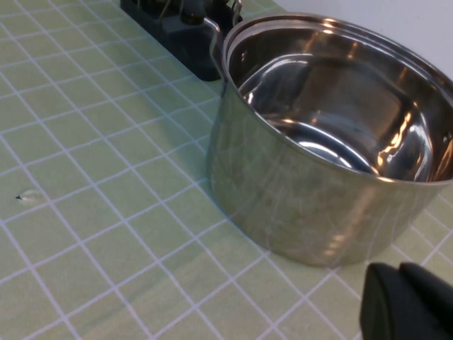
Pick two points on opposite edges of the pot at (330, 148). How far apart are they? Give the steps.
Actual size ≈ 24.3 cm
Opposite edges: (326, 265), (335, 19)
Size in pixels = √((335 − 326)² + (265 − 19)²) = 246 px
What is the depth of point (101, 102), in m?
0.463
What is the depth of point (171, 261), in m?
0.353
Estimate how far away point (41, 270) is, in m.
0.322
